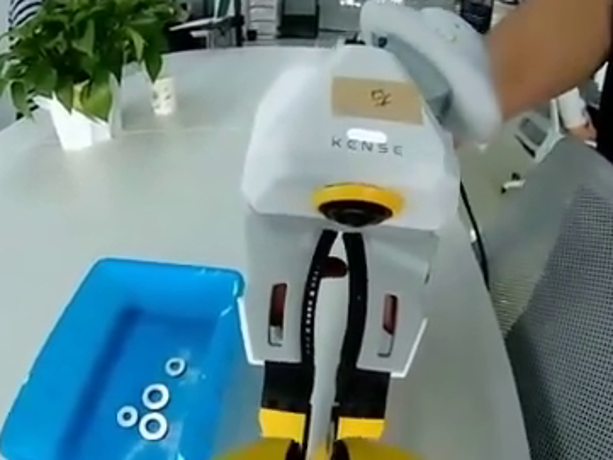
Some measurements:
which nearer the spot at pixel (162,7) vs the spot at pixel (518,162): The spot at pixel (162,7)
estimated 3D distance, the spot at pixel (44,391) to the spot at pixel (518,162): 316cm
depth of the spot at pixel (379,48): 10cm
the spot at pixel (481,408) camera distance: 21cm
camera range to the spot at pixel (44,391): 17cm
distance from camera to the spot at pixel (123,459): 17cm
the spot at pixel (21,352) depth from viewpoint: 23cm
